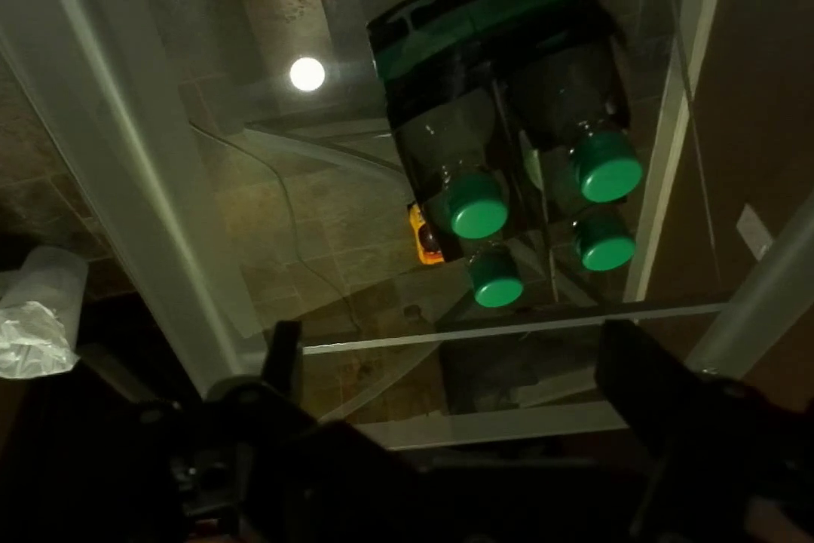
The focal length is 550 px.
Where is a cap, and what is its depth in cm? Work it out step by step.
Position in the image: (606, 177)
Edges: (587, 131), (620, 198)
Apparent size = sqrt((620 - 587)^2 + (198 - 131)^2) = 75 px
Actual size: about 3.2 cm
Depth = focal length * actual size / apparent size = 550 * 3.2 / 75 = 23.5 cm
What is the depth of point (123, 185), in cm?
44.3
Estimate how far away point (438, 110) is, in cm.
25.0
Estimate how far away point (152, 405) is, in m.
0.108
